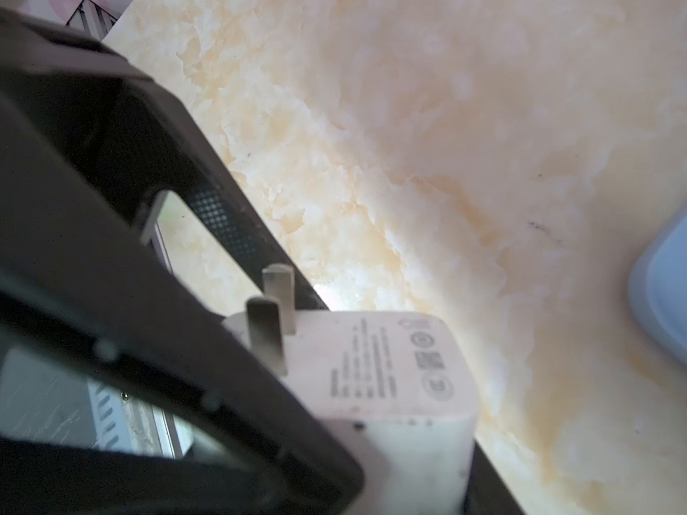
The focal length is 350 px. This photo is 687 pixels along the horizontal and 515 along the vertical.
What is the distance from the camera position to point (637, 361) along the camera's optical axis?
16.1 centimetres

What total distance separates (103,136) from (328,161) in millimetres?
173

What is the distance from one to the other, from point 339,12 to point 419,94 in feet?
0.31

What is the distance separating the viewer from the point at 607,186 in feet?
0.56

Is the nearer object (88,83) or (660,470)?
(88,83)

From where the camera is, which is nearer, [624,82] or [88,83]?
[88,83]

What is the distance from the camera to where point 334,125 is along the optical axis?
24.0 centimetres

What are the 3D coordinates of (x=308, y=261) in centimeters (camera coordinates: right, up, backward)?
(-2.4, -0.2, -23.6)

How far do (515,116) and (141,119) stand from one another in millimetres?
186

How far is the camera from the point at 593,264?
17.1cm

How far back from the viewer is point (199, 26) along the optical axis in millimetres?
316

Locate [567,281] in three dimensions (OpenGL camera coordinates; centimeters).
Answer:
(10.7, -1.0, -17.4)

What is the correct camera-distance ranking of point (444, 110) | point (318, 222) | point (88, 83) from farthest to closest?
point (318, 222) → point (444, 110) → point (88, 83)

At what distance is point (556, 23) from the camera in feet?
0.62

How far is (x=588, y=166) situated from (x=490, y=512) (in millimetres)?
167

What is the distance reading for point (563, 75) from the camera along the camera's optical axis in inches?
7.26

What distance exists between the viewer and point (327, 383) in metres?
0.07

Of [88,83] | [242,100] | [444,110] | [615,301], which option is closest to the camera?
[88,83]

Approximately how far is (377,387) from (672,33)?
218mm

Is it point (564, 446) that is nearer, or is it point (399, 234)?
point (564, 446)

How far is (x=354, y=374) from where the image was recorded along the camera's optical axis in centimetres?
6.8

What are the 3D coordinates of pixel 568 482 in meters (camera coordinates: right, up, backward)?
(0.100, -0.093, -0.166)

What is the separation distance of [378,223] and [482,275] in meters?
0.07
